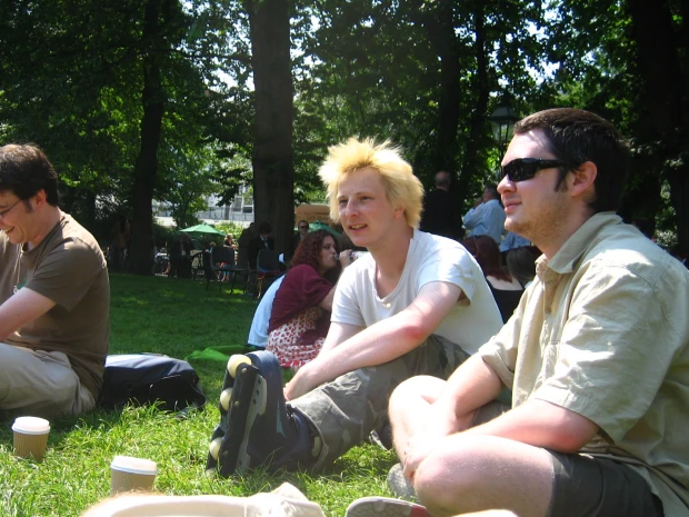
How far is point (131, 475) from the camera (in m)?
2.480
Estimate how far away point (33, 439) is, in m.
3.309
